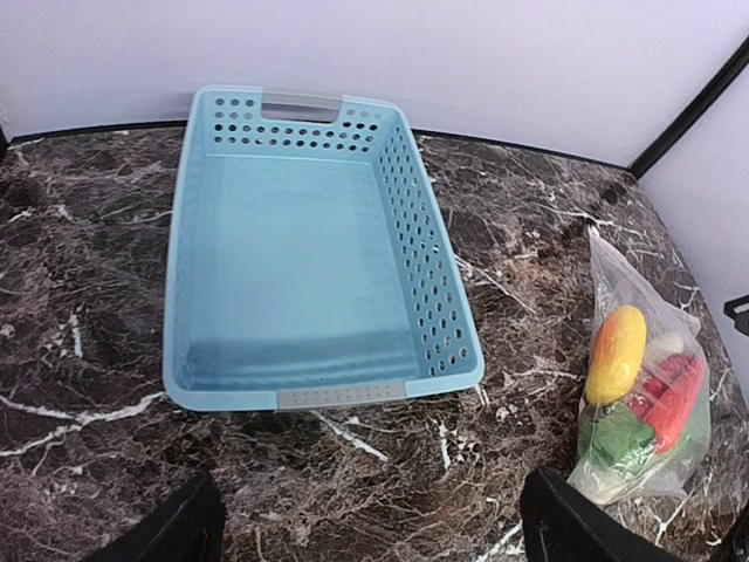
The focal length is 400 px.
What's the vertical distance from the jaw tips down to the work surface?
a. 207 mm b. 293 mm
a. 207 mm
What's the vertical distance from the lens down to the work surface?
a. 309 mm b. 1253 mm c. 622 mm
a. 309 mm
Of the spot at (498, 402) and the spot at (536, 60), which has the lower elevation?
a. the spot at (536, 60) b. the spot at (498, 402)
b. the spot at (498, 402)
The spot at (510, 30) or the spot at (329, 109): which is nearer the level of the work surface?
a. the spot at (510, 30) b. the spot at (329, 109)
b. the spot at (329, 109)
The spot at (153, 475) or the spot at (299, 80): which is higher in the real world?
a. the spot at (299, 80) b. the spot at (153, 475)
a. the spot at (299, 80)
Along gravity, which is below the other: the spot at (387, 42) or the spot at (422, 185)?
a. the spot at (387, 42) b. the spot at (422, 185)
b. the spot at (422, 185)
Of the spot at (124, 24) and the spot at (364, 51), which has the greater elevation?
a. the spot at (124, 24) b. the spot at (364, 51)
a. the spot at (124, 24)
